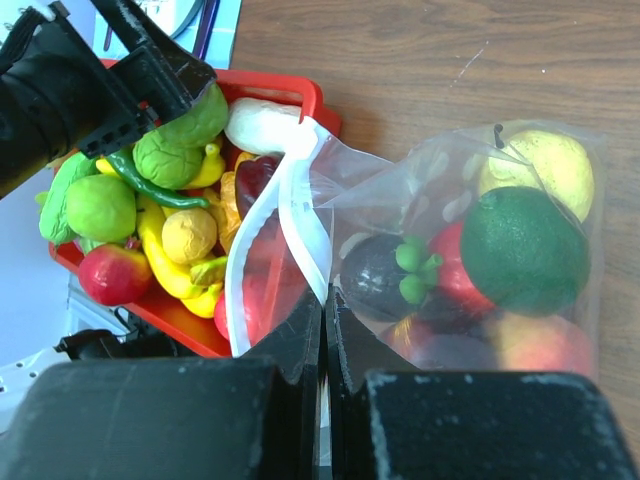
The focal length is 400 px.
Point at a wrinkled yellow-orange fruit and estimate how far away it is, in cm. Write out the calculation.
Position in the image: (190, 230)
Edges: (163, 243), (216, 226)
Apparent span = sqrt((216 - 163)^2 + (243 - 226)^2) = 56 px
Physical span ≈ 6.1 cm
Distance from the camera = focal length * physical span / apparent span = 400 * 6.1 / 56 = 43.6 cm
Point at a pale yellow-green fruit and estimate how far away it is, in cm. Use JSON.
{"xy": [558, 157], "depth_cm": 24.6}
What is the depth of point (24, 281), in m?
0.645
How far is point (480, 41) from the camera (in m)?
0.327
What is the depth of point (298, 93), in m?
0.335
